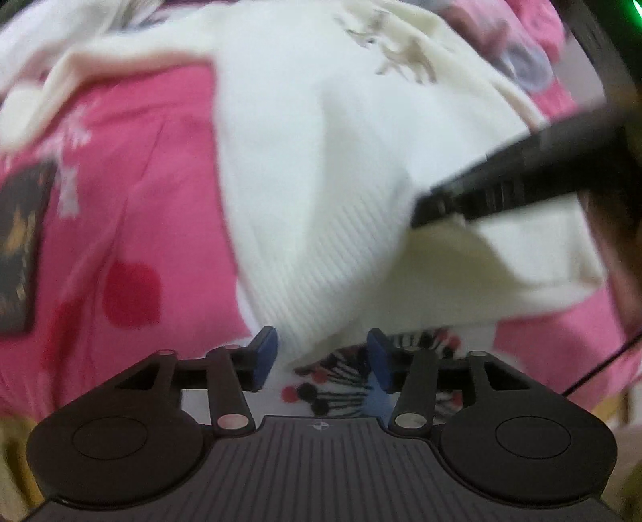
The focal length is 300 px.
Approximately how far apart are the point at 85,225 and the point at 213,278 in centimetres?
11.6

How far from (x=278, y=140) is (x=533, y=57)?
0.691 m

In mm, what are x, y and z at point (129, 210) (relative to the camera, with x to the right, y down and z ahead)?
(-145, -40, 190)

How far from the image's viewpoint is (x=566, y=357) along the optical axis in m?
0.219

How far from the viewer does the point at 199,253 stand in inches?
7.79

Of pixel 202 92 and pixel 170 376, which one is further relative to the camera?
pixel 202 92

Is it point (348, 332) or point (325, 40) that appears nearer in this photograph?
point (348, 332)

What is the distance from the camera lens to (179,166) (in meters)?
0.210

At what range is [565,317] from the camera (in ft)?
0.785

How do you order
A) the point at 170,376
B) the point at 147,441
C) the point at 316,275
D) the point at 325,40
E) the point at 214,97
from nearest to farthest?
the point at 147,441, the point at 170,376, the point at 316,275, the point at 214,97, the point at 325,40

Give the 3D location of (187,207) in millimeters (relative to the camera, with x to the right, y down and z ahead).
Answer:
(-100, -42, 205)

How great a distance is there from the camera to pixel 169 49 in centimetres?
25.3

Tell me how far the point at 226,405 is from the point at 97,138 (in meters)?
0.273

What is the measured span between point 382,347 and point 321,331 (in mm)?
62

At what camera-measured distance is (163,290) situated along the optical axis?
0.183 m

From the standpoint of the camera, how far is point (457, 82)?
0.298 meters

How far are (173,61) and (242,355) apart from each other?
1.142ft

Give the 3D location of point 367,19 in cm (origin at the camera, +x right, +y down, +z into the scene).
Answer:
(6.5, -35.2, 32.2)

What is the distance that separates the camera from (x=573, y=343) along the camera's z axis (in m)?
0.225

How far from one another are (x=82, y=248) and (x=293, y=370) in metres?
0.178

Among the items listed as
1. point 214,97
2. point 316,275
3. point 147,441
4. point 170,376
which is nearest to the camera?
point 147,441

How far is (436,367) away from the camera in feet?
0.298

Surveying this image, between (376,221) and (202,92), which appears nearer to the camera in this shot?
(376,221)
